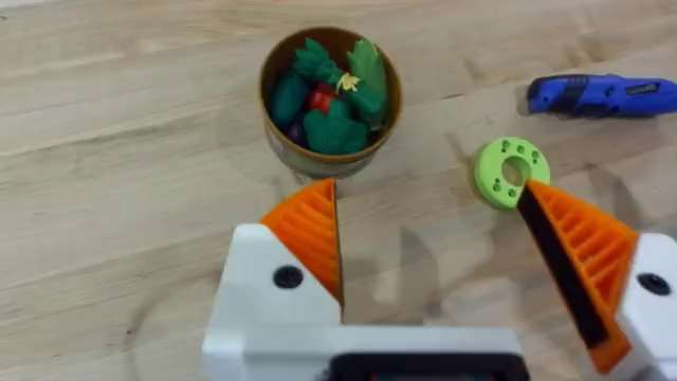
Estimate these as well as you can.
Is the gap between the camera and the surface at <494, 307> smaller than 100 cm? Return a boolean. True
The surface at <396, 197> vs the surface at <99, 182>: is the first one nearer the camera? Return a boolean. False
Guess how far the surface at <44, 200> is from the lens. 39.7 cm
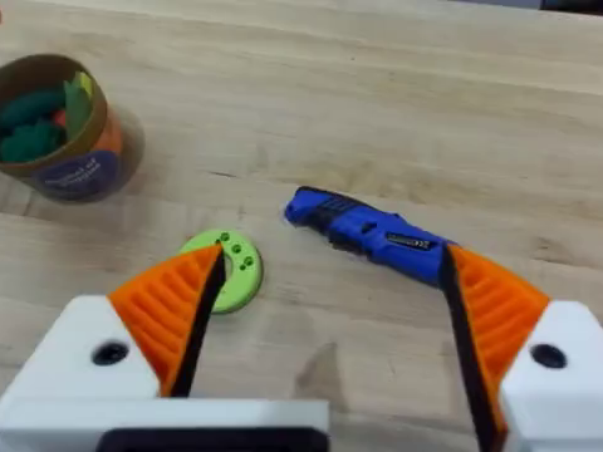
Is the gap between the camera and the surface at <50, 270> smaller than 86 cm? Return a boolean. True
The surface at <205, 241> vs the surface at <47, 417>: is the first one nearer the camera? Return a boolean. False
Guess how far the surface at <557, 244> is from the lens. 46.9 cm
